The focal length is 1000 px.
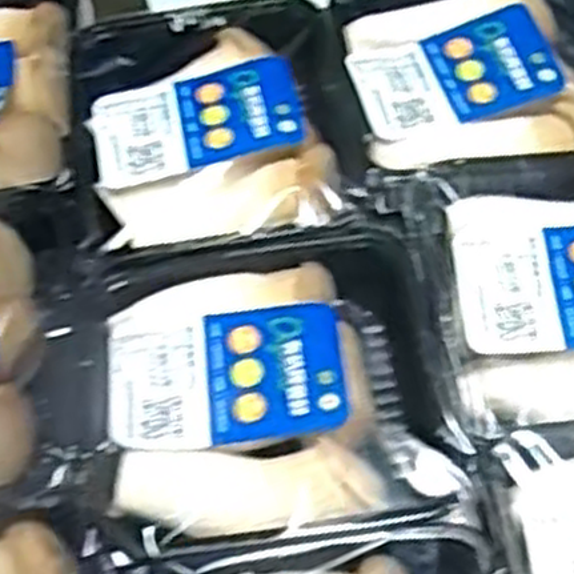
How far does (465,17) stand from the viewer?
0.540 meters

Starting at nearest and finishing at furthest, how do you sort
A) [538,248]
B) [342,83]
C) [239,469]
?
[239,469] < [538,248] < [342,83]

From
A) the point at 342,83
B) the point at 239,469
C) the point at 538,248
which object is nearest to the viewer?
the point at 239,469

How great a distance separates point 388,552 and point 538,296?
0.132m

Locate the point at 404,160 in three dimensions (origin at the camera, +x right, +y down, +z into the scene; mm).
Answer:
(58, -62, 489)

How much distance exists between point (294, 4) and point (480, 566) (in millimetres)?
309

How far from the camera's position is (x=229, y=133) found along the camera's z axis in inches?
19.02

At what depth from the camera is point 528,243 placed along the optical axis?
45.8 centimetres

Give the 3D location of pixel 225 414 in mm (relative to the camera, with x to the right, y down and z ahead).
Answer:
(-26, 54, 422)

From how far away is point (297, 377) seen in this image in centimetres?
42.5

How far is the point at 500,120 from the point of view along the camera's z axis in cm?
50.2

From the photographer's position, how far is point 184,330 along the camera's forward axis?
0.439 m

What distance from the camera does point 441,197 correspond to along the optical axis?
0.470 m

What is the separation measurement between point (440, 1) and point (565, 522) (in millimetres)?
289

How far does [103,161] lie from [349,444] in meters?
0.186

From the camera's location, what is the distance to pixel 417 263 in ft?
1.519

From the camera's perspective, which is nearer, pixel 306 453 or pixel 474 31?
pixel 306 453

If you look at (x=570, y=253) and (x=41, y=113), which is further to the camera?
(x=41, y=113)

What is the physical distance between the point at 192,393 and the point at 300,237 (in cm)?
9.1

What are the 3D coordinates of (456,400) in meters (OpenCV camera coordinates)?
(0.074, 0.049, 0.437)

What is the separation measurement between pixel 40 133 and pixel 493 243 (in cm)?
23.4

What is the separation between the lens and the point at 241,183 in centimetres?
47.9
